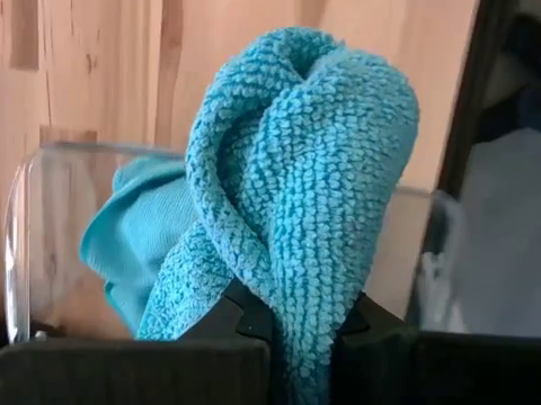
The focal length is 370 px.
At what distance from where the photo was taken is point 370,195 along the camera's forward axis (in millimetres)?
82

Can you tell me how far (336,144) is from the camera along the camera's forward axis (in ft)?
0.270

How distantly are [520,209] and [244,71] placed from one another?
1293 millimetres

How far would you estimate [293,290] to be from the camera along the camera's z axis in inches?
3.01

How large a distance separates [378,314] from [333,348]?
0.43 inches

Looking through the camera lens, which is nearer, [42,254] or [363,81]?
[363,81]

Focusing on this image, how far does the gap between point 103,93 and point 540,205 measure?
1.277 meters

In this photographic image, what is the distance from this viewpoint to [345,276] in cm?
7.6

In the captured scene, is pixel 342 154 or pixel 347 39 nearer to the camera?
pixel 342 154

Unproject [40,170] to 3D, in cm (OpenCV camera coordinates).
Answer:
(-18.4, -2.6, 27.9)

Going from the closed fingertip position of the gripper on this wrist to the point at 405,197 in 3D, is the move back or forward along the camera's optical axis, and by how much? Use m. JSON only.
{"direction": "forward", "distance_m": 0.205}

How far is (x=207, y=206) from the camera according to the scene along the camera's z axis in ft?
0.277

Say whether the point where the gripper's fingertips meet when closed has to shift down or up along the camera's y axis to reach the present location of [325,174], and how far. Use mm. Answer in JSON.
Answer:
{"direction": "up", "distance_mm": 26}

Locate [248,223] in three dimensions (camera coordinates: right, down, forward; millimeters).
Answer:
(-5, 5, 87)

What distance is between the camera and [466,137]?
1.016 feet

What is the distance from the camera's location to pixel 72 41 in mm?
261

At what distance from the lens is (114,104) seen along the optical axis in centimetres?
27.4

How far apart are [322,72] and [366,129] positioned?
0.056 feet

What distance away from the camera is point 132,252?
214 millimetres

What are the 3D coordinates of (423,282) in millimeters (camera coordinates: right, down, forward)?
(131, 70, 321)

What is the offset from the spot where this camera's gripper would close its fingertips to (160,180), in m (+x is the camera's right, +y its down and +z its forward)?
(-0.068, -0.033, 0.100)

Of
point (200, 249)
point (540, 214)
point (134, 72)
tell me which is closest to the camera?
point (200, 249)

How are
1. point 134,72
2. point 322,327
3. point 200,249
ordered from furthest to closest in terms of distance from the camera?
point 134,72
point 200,249
point 322,327

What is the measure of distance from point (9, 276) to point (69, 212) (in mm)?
79

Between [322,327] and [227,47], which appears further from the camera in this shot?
[227,47]

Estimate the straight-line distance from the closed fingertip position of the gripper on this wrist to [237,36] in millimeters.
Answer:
220

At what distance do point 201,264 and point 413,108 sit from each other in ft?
0.224
